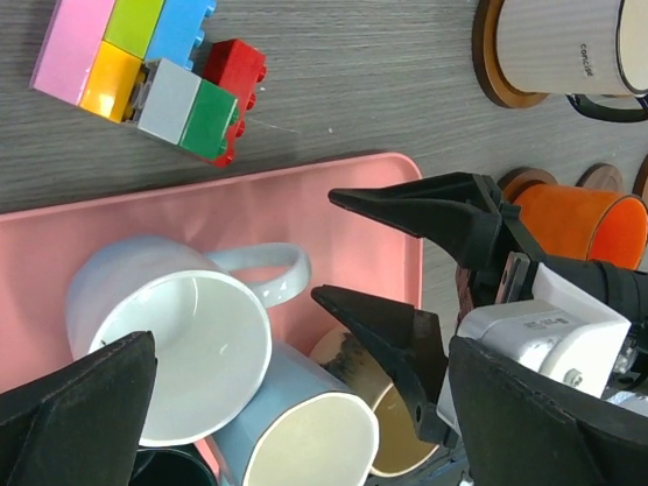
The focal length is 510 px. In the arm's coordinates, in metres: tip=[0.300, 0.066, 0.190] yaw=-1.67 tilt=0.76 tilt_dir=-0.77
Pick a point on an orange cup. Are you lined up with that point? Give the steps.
Orange cup: at (587, 224)
Going straight down, the gripper lands at: (198, 270)
Error right in the picture ~ 0.302 m
Error up in the picture ~ -0.009 m, ignoring height (the point only appears above the landing spot because of the viewpoint)
Picture right, in the arm's axes = (cos(yaw), sin(yaw)) = (cos(-1.67), sin(-1.67)) = (-0.099, -0.995)
Picture up, in the arm's axes = (-sin(yaw), cos(yaw)) = (0.995, -0.099)
Move = error right * picture right + error up * picture up = 0.302 * (-0.099, -0.995) + (-0.009) * (0.995, -0.099) = (-0.039, -0.300) m
New position = tip + move = (0.300, 0.066) + (-0.039, -0.300) = (0.261, -0.234) m
Distance to move = sqrt((-0.039)**2 + (-0.300)**2) = 0.303 m
Lined up (within 0.02 m)? 0.303 >= 0.02, so no
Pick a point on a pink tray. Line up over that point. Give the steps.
Pink tray: at (12, 261)
Going straight down, the gripper lands at: (198, 270)
Error right in the picture ~ -0.072 m
Error up in the picture ~ -0.005 m
Picture right, in the arm's axes = (cos(yaw), sin(yaw)) = (cos(-1.67), sin(-1.67)) = (-0.099, -0.995)
Picture up, in the arm's axes = (-sin(yaw), cos(yaw)) = (0.995, -0.099)
Move = error right * picture right + error up * picture up = -0.072 * (-0.099, -0.995) + (-0.005) * (0.995, -0.099) = (0.002, 0.072) m
New position = tip + move = (0.300, 0.066) + (0.002, 0.072) = (0.302, 0.138) m
Distance to move = sqrt(0.002**2 + 0.072**2) = 0.072 m
Already lined up (within 0.02 m)? 0.072 >= 0.02, so no
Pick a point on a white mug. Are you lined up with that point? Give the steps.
White mug: at (591, 47)
Going straight down, the gripper lands at: (198, 270)
Error right in the picture ~ 0.260 m
Error up in the picture ~ 0.109 m
Picture right, in the arm's axes = (cos(yaw), sin(yaw)) = (cos(-1.67), sin(-1.67)) = (-0.099, -0.995)
Picture up, in the arm's axes = (-sin(yaw), cos(yaw)) = (0.995, -0.099)
Move = error right * picture right + error up * picture up = 0.260 * (-0.099, -0.995) + 0.109 * (0.995, -0.099) = (0.083, -0.269) m
New position = tip + move = (0.300, 0.066) + (0.083, -0.269) = (0.383, -0.203) m
Distance to move = sqrt(0.083**2 + (-0.269)**2) = 0.282 m
Lined up (within 0.02 m)? 0.282 >= 0.02, so no
